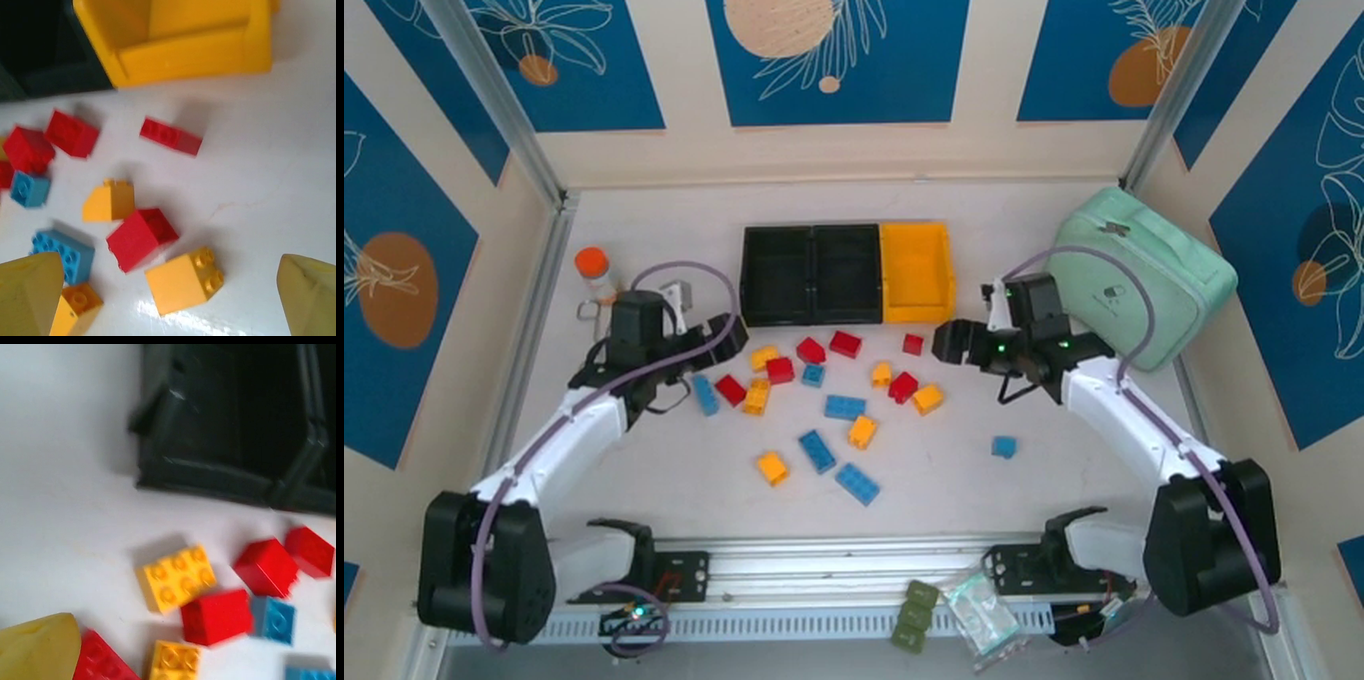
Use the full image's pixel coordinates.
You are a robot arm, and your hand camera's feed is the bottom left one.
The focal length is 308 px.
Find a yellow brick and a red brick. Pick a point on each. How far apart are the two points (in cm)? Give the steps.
Yellow brick: at (177, 577), depth ≈ 20.4 cm
Red brick: at (216, 616), depth ≈ 20.0 cm
Gap in the image plane ≈ 3.6 cm
Depth gap = 20.4 − 20.0 = 0.4 cm
Total distance = √(gap in the image plane² + depth gap²) = √(3.6² + 0.4²) = 3.6 cm
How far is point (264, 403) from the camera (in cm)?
26.5
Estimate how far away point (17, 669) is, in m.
0.07
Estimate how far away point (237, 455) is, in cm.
28.1
